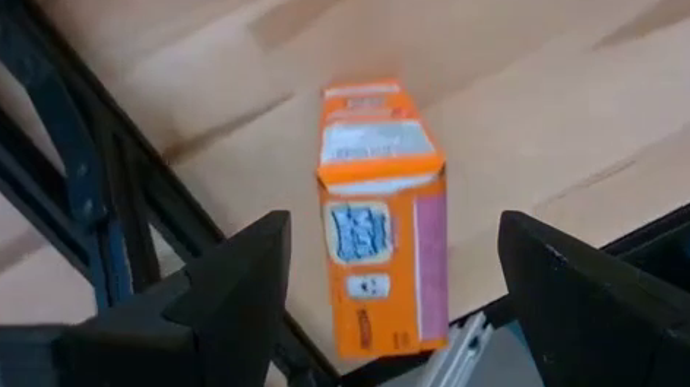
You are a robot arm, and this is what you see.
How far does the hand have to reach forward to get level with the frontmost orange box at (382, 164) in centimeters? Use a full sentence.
In the pointing direction, the distance still to close between the jaws and the frontmost orange box is 4.6 cm.
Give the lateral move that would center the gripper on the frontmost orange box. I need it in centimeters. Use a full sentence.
Centering the tool tip on the frontmost orange box calls for a sideways translation of 0.3 cm to the left.
